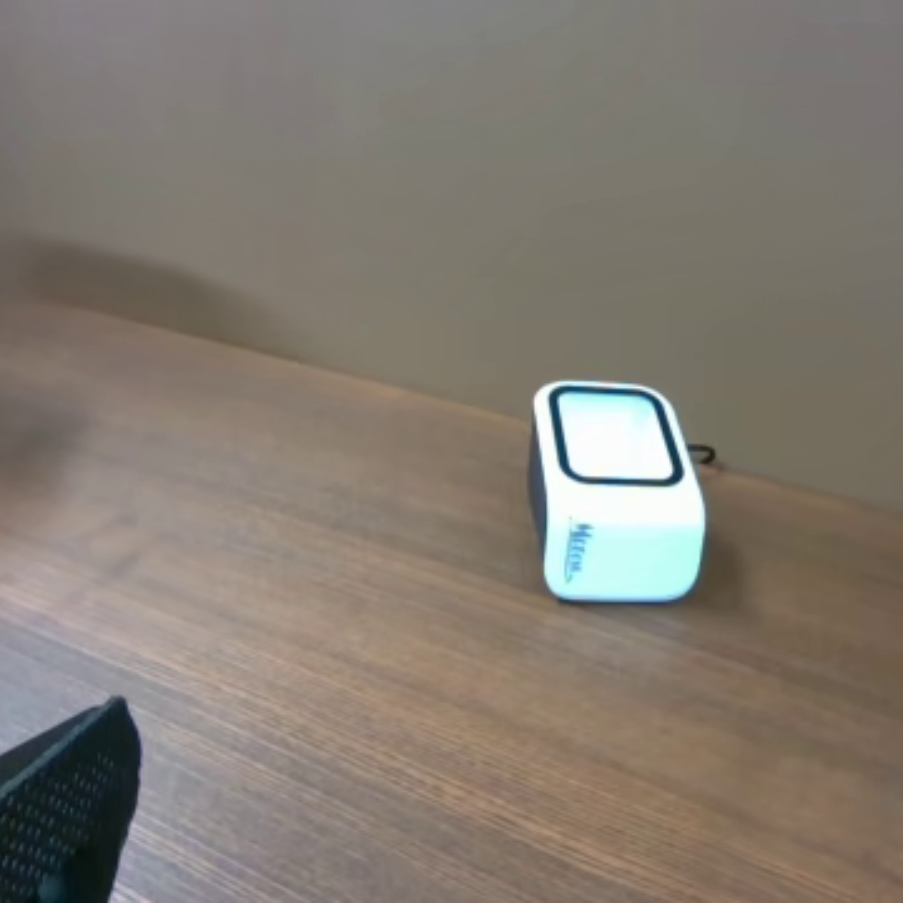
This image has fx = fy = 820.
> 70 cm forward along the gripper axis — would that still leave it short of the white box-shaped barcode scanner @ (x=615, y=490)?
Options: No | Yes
No
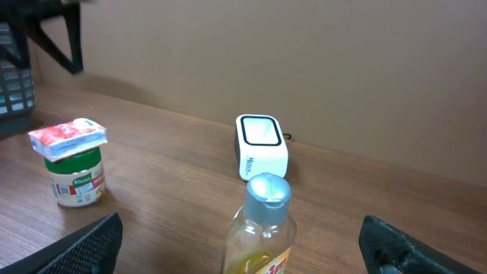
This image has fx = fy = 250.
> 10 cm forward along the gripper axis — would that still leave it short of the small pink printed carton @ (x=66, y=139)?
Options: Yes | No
Yes
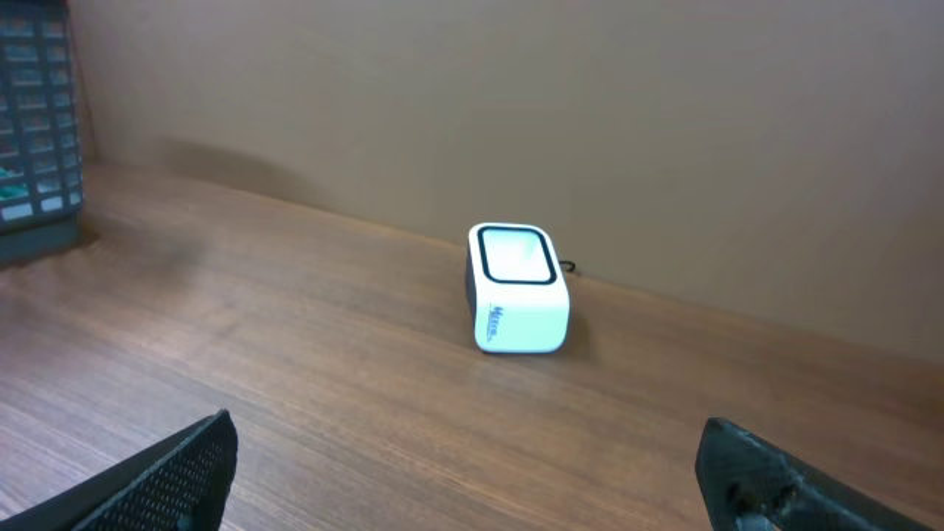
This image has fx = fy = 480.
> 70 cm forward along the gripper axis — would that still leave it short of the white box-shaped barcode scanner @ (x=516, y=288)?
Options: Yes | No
No
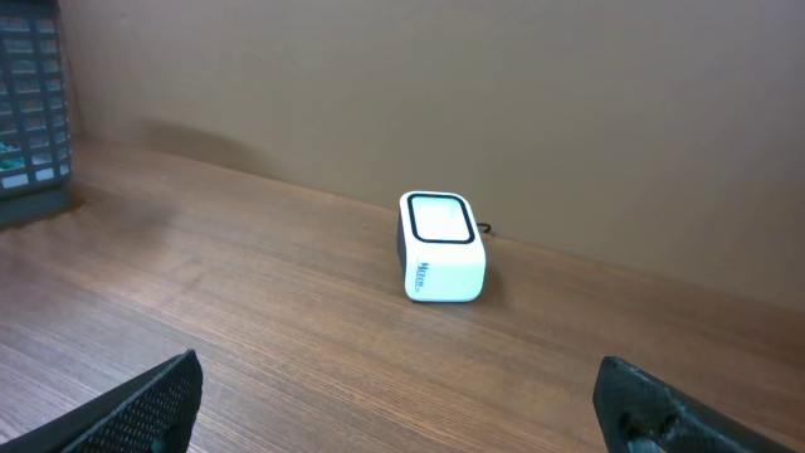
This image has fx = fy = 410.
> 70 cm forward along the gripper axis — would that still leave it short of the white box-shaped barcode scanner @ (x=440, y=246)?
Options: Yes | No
No
